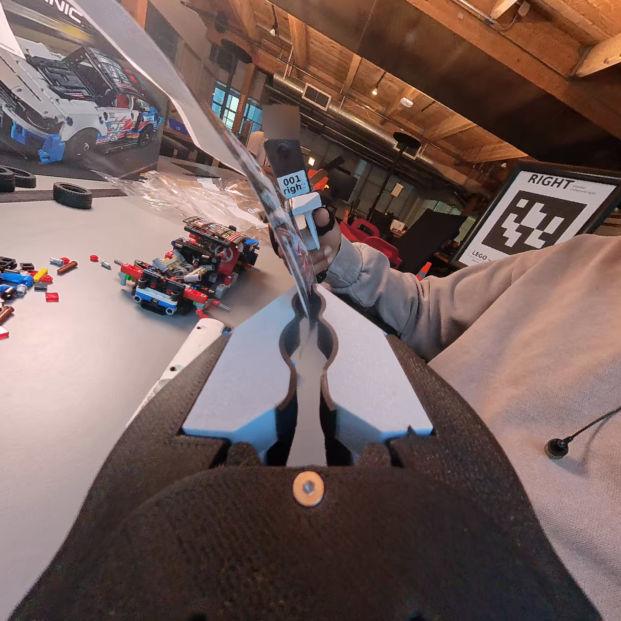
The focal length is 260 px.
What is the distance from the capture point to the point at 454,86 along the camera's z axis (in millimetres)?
3354

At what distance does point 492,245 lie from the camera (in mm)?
714

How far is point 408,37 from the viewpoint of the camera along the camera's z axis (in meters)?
3.057

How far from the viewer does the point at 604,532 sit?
0.567ft

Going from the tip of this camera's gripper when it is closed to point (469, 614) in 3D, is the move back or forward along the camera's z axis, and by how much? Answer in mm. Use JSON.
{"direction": "back", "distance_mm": 116}

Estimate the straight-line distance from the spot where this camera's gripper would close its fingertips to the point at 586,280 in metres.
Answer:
0.320

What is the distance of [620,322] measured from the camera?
0.749 ft

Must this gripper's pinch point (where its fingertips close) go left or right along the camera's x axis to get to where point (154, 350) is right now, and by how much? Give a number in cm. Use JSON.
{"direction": "left", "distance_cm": 13.2}

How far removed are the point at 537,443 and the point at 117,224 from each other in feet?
1.867

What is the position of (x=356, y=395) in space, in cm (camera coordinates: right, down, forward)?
(1.3, 2.4, 7.3)

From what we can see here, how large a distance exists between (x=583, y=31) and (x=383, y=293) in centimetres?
481.5

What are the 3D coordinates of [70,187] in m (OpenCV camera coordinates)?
(-0.359, -0.184, 0.389)

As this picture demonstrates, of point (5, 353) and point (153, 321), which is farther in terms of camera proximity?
point (153, 321)

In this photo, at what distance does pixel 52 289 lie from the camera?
231mm

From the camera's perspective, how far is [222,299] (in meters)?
0.340

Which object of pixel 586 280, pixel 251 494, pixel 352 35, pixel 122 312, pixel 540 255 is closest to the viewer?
pixel 251 494

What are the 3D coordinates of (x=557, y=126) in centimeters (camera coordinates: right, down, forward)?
(324.7, -241.6, 343.0)

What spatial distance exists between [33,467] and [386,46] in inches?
179.27

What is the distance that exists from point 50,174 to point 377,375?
2.110ft

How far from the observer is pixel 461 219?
1162mm

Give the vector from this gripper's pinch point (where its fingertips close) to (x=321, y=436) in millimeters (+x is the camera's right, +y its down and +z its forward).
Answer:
(10, 120, 65)

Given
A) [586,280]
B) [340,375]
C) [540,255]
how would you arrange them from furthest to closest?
[540,255] > [586,280] > [340,375]

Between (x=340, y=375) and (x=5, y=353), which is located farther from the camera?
(x=5, y=353)

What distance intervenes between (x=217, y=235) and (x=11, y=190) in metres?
0.287

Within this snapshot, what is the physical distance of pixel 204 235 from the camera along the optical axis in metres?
0.325

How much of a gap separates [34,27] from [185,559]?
62.7 cm

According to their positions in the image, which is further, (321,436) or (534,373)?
(534,373)
